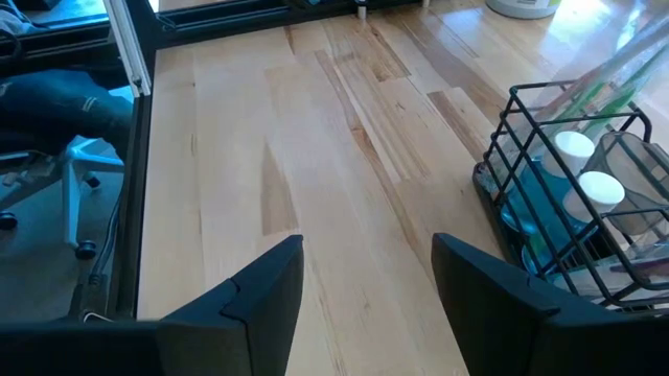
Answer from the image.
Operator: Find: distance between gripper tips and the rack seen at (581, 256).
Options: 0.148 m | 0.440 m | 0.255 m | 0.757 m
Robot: 0.148 m
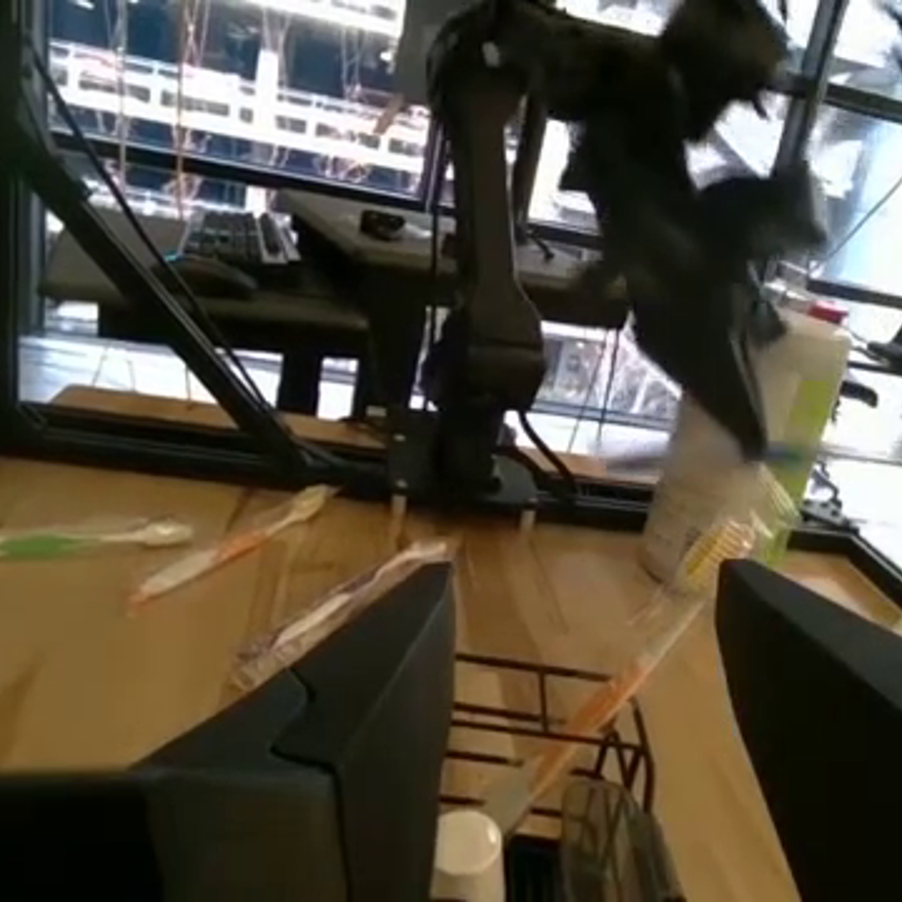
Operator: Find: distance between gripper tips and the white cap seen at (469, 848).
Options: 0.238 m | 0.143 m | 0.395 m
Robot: 0.143 m
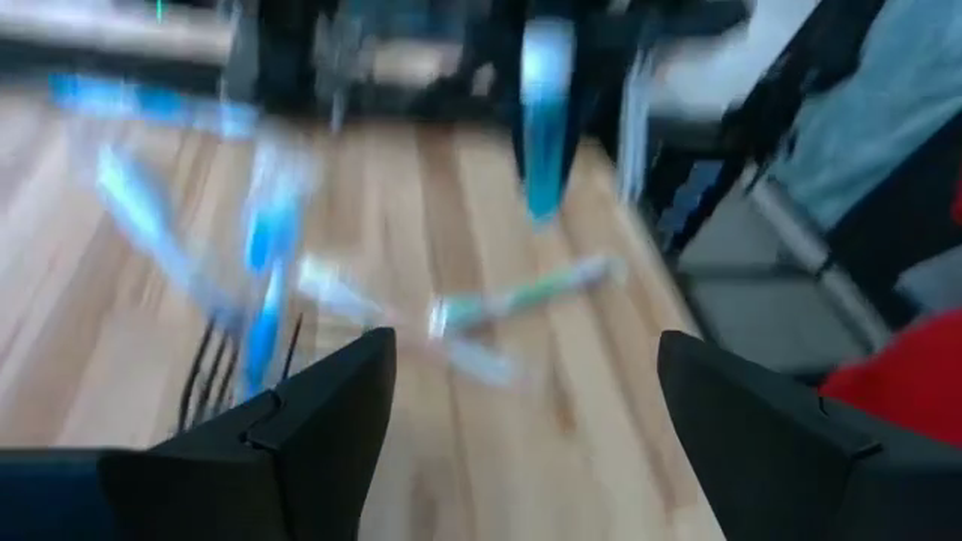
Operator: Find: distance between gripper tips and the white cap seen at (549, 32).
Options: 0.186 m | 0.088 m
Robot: 0.186 m
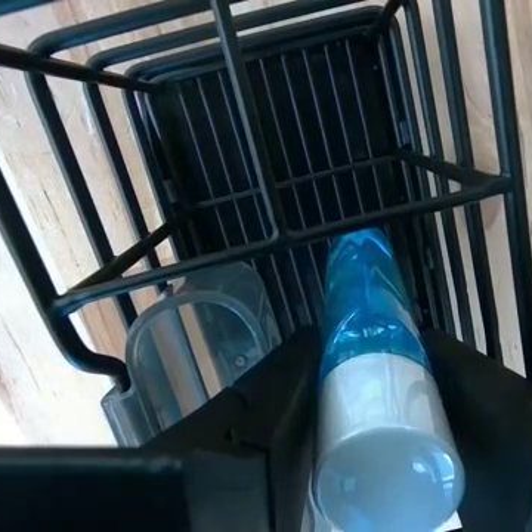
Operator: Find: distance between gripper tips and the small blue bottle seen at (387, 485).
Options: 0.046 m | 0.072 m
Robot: 0.046 m
